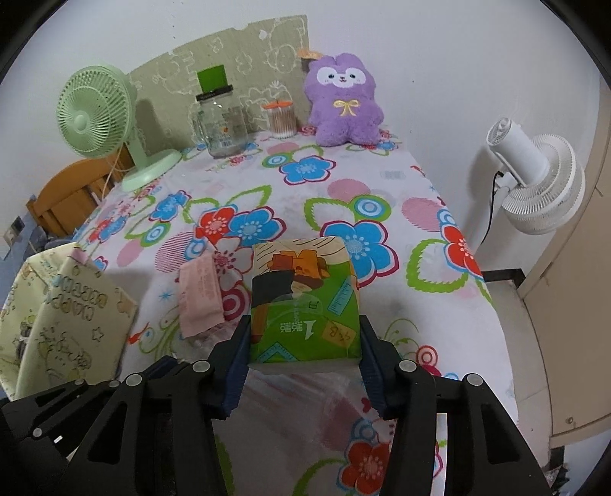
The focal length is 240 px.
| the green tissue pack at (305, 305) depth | 10.7 cm |
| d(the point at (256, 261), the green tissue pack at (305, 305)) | 3.9 cm |
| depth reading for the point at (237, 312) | 18.4 cm |
